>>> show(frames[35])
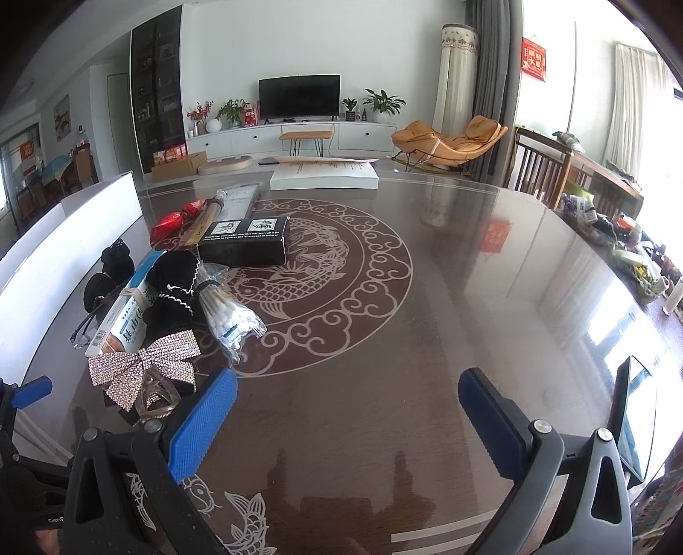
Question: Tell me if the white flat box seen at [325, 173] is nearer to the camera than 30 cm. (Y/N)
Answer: N

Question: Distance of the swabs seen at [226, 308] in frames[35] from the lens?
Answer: The image puts the swabs seen at [226, 308] in frames[35] at a depth of 18.8 cm.

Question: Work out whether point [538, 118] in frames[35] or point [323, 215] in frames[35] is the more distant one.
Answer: In terms of distance to the camera, between point [538, 118] in frames[35] and point [323, 215] in frames[35] the larger belongs to point [538, 118] in frames[35].

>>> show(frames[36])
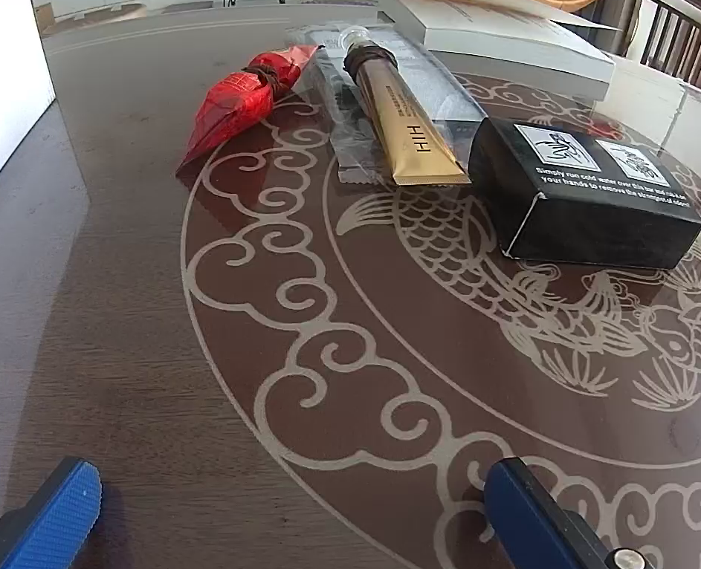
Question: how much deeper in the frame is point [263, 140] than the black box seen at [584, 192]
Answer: Taking the black box seen at [584, 192] as the reference, point [263, 140] is farther away by 6.0 cm.

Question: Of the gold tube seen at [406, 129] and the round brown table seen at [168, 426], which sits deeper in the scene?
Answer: Of the gold tube seen at [406, 129] and the round brown table seen at [168, 426], the one sitting further away is the gold tube.

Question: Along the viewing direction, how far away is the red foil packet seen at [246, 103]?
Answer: The image puts the red foil packet seen at [246, 103] at a depth of 18.9 cm.

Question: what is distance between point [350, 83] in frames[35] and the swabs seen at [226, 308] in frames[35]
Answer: Taking depth into account, point [350, 83] in frames[35] and the swabs seen at [226, 308] in frames[35] are 302.1 cm apart.

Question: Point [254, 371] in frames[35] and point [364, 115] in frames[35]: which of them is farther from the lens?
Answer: Between point [254, 371] in frames[35] and point [364, 115] in frames[35], the greater distance from the camera belongs to point [364, 115] in frames[35].

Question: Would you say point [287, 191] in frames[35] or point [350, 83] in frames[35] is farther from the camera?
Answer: Comparing how far point [287, 191] in frames[35] and point [350, 83] in frames[35] are from the camera, the farther is point [350, 83] in frames[35].

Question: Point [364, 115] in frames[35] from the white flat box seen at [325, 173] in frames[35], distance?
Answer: In the real scene, point [364, 115] in frames[35] and the white flat box seen at [325, 173] in frames[35] are separated by 262.5 cm, point to point.

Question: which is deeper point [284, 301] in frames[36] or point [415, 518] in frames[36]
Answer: Given point [284, 301] in frames[36] and point [415, 518] in frames[36], the farther one from the lens is point [284, 301] in frames[36].

